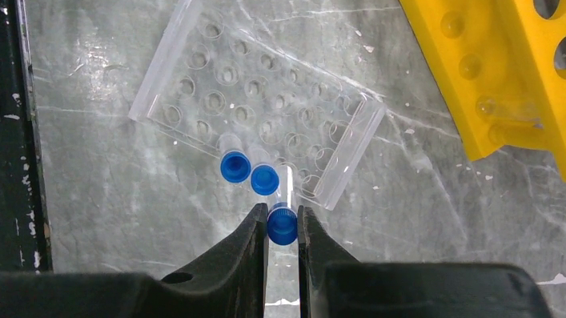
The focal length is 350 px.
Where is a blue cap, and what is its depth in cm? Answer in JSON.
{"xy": [234, 164], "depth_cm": 15.3}
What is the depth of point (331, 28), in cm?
23.2
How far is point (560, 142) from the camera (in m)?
0.18
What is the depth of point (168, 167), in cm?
23.2
